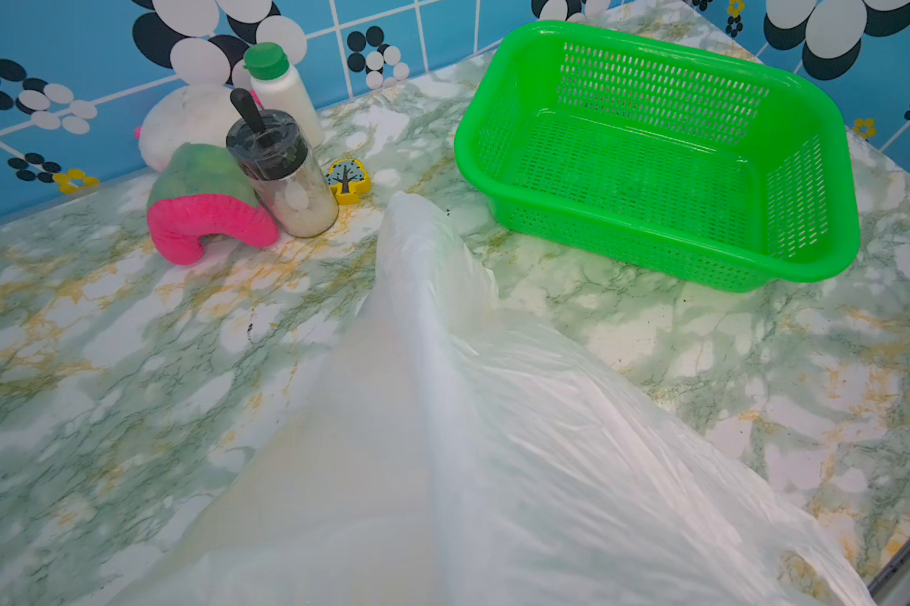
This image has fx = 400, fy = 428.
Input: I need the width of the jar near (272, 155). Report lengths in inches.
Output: 2.4
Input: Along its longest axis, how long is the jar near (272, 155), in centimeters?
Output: 11.0
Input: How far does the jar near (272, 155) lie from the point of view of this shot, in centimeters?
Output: 35.3
